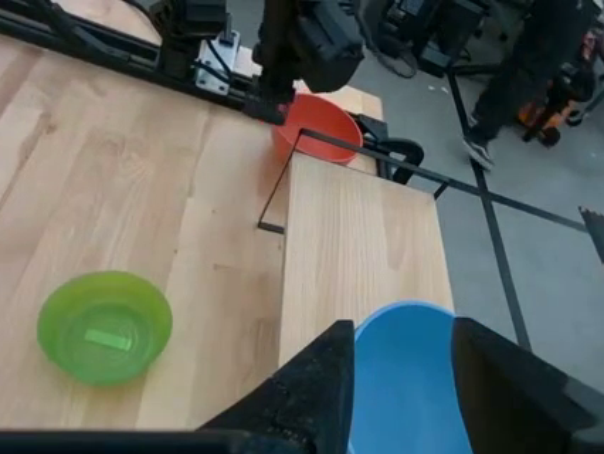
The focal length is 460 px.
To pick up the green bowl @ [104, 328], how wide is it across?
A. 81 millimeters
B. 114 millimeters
B. 114 millimeters

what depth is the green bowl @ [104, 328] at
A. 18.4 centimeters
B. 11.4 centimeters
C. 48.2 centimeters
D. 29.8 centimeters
C. 48.2 centimeters

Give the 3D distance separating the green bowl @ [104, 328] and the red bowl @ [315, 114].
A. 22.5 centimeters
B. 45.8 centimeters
B. 45.8 centimeters

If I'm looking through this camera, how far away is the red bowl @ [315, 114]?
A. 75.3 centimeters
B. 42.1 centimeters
A. 75.3 centimeters

